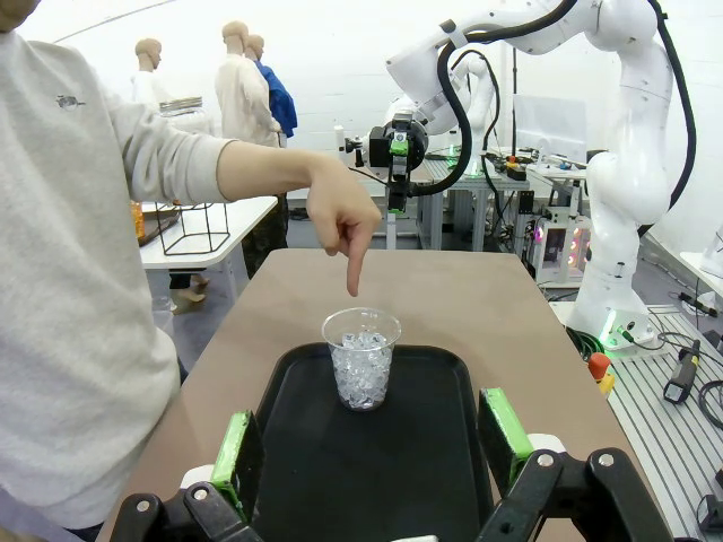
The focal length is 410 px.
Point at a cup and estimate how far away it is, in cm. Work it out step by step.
Location: (359, 335)
Edge pixels: (361, 307), (361, 410)
Apparent span = 410 - 307 = 103 px
Actual span ≈ 12.8 cm
Distance from the camera = focal length * actual span / apparent span = 410 * 12.8 / 103 = 51.0 cm
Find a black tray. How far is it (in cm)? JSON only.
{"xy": [390, 473], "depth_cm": 41.1}
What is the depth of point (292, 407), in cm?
50.0
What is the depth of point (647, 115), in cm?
57.5
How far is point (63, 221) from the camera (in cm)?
33.0
